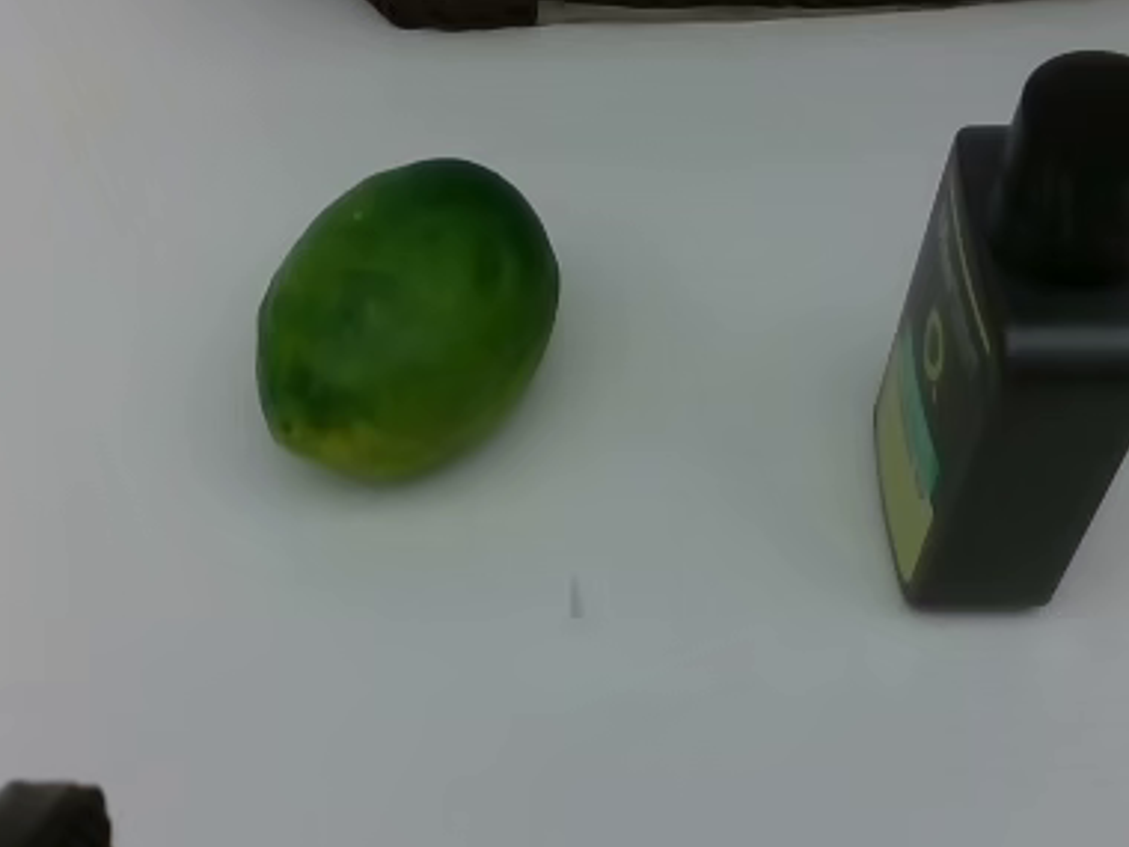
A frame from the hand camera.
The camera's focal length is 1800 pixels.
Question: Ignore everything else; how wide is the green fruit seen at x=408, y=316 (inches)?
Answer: It measures about 2.5 inches.

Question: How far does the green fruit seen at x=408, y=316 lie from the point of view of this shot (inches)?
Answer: Approximately 15.4 inches.

